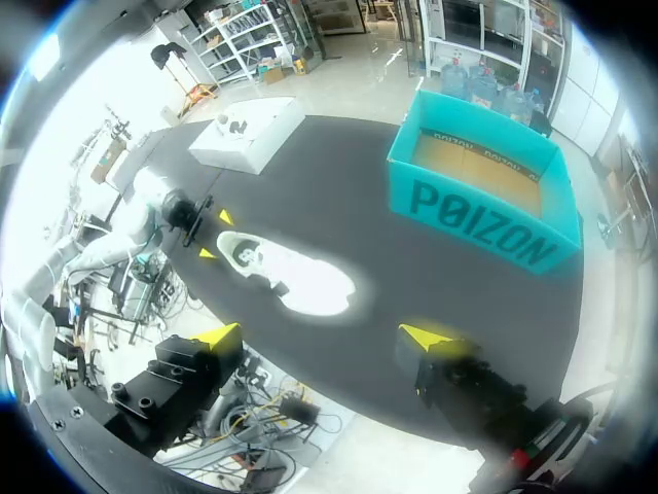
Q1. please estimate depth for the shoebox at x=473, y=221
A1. 32.1 cm.

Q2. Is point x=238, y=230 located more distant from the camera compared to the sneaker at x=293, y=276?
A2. Yes.

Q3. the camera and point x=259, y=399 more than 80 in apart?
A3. No.

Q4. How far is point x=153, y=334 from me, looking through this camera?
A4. 146.6 cm.

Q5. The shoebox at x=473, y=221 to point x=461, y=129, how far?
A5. 28.9 cm.

